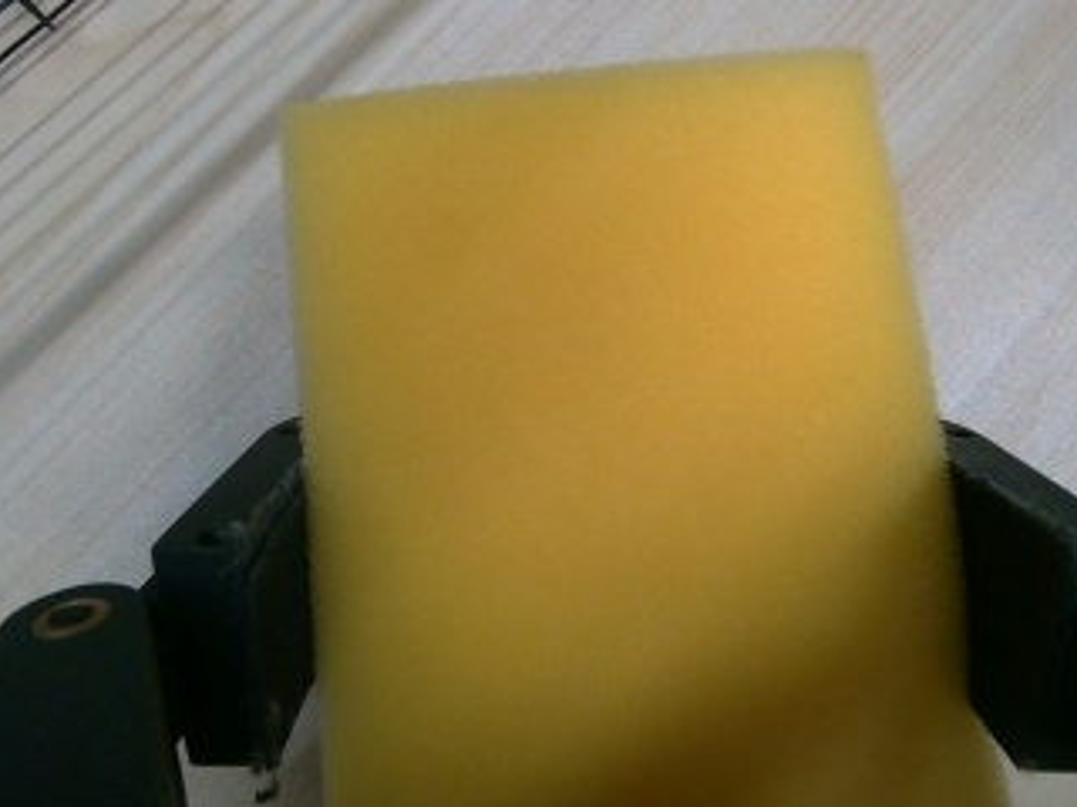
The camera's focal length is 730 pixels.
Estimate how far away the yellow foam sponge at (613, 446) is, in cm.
8.1
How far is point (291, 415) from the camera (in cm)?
11.0
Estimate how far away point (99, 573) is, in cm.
10.6
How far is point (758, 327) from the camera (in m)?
0.077
